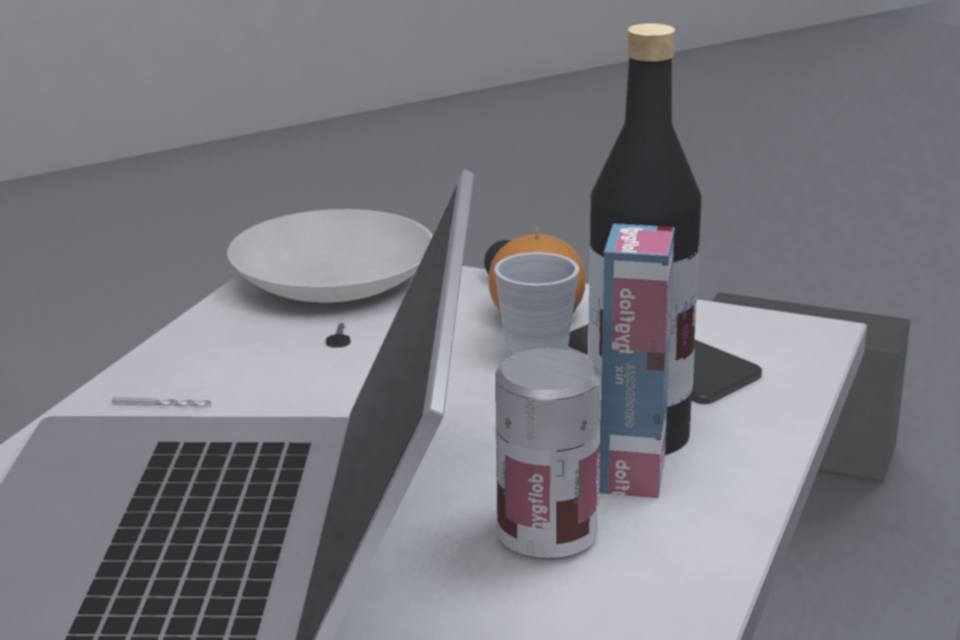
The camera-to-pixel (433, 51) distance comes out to 447 centimetres.
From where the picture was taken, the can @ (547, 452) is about 91 centimetres away.
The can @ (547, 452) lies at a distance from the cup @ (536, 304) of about 25 centimetres.
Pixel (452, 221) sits 95 centimetres from the camera.
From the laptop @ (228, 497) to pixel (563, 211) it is 268 centimetres.
